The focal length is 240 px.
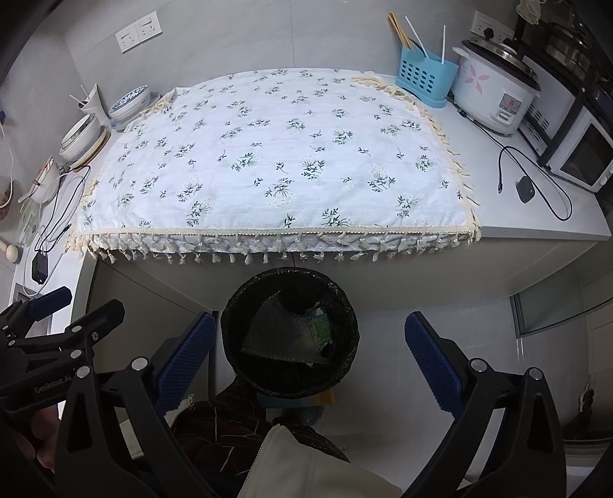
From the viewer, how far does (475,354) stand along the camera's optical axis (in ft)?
3.126

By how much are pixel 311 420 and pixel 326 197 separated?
3.152 ft

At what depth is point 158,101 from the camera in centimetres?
47.9

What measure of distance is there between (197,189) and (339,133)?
273mm

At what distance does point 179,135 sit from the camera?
43.1cm

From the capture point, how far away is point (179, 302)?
72.2 cm

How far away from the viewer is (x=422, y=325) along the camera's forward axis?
9.2 cm

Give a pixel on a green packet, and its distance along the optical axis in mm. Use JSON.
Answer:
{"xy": [321, 325], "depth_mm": 613}

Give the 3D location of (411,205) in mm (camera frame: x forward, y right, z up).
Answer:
(322, 146, 65)

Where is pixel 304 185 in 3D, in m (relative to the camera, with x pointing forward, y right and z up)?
(0.343, -0.012, 0.095)

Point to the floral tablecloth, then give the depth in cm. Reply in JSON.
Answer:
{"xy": [276, 161], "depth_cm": 37.2}

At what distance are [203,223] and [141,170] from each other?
0.842ft

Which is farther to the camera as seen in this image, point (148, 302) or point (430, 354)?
point (148, 302)

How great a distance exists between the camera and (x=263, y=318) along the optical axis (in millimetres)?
567

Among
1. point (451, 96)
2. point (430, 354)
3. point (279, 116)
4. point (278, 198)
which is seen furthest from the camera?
point (451, 96)

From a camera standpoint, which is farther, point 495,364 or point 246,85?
point 495,364

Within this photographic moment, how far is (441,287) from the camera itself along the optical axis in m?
0.685

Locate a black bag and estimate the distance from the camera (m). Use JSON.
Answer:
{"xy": [282, 387], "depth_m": 0.440}

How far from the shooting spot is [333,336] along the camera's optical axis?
58.5 cm

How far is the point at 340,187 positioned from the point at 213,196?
194 millimetres
